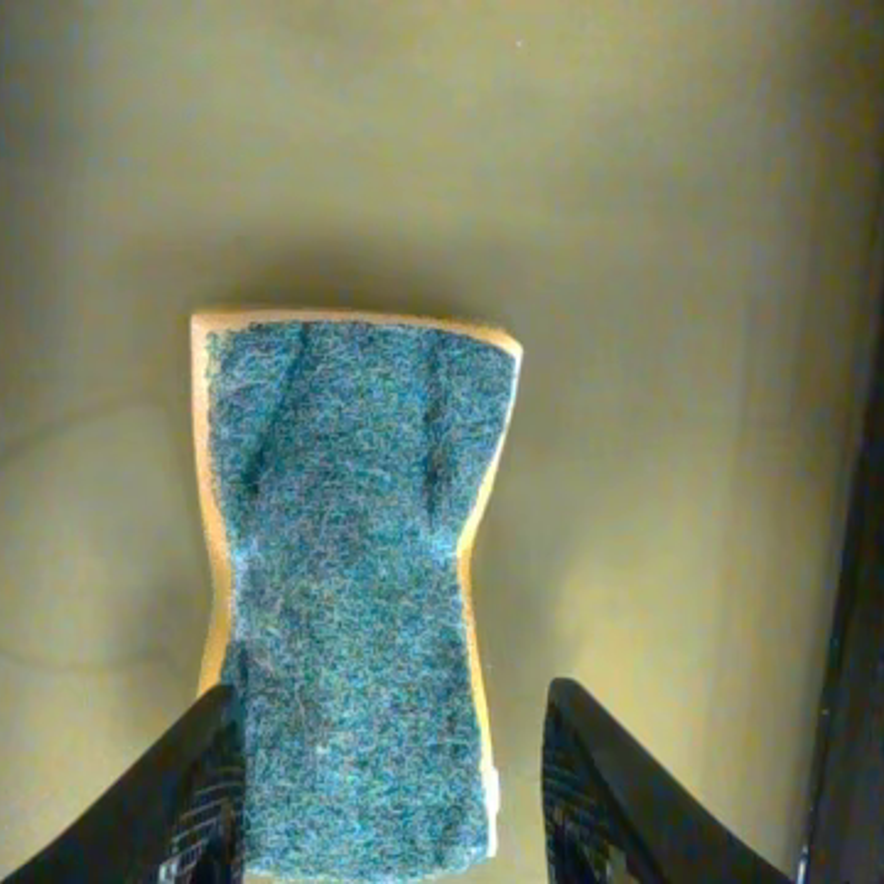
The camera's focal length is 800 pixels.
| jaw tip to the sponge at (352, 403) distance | 2.0 in |
